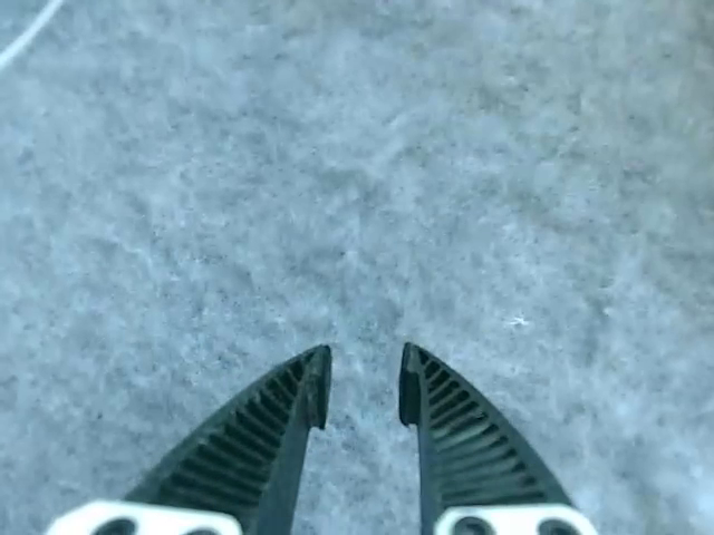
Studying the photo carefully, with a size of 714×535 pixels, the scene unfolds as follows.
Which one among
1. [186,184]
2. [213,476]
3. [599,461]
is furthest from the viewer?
[186,184]

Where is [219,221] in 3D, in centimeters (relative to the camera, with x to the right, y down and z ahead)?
(-4.8, -1.5, 16.1)

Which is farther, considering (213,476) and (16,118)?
(16,118)

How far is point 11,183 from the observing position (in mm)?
163

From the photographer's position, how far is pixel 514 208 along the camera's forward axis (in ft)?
0.541

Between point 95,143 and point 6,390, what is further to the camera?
point 95,143

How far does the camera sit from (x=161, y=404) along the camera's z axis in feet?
0.475

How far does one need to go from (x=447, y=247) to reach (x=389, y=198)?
25mm

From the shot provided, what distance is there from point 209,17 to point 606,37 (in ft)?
0.477

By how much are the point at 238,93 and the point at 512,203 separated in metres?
0.101

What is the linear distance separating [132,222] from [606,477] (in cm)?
16.0

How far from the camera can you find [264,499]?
0.265ft

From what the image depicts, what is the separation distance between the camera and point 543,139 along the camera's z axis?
0.172 metres

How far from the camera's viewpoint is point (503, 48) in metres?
0.183

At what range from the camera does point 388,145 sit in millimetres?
170

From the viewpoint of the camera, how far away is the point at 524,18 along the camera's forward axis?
0.613 feet

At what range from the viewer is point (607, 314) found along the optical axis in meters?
0.155

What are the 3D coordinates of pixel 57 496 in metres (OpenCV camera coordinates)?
(-0.085, 0.062, 0.137)

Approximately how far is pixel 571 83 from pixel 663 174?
0.146 ft

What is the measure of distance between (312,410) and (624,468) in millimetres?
94

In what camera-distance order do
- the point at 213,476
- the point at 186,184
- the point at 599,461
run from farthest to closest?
the point at 186,184 > the point at 599,461 > the point at 213,476

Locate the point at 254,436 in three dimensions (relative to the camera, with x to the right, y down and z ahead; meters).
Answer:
(-0.021, 0.030, 0.091)

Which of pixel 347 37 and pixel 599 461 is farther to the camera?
pixel 347 37
